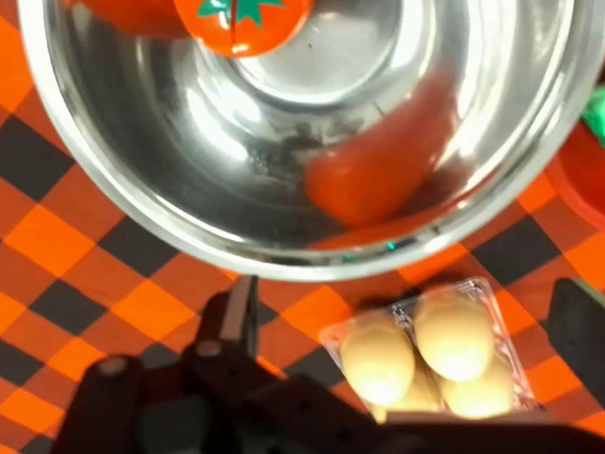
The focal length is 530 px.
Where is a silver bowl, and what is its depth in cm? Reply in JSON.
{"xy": [312, 160], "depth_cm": 26.5}
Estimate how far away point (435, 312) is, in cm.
30.5
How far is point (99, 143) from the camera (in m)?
0.203
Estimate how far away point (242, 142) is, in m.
0.268
